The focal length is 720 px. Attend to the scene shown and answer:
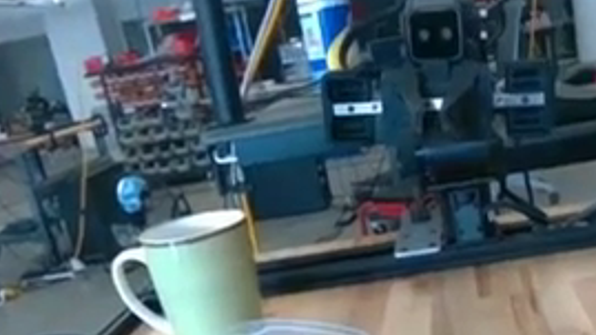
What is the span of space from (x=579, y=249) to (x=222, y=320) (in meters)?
0.36

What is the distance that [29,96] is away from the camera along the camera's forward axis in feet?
15.96

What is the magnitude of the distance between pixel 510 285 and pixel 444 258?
4.09 inches

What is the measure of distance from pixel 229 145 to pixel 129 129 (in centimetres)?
321.1

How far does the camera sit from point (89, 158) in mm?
4380

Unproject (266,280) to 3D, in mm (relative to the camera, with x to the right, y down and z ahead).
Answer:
(-33, 129, 824)

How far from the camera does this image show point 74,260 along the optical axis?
415.0 centimetres

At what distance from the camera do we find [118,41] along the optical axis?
486.6 cm

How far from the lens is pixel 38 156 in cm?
449.3

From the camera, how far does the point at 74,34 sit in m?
4.83

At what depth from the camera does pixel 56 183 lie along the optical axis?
4219 millimetres

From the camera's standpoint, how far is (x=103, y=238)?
4.19 m

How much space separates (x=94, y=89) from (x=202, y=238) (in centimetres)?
436.4

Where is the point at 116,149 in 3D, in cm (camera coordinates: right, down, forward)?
(-103.0, -8.6, 443.2)

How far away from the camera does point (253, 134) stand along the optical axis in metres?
1.29

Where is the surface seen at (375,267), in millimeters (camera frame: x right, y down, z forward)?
(86, 109, 780)
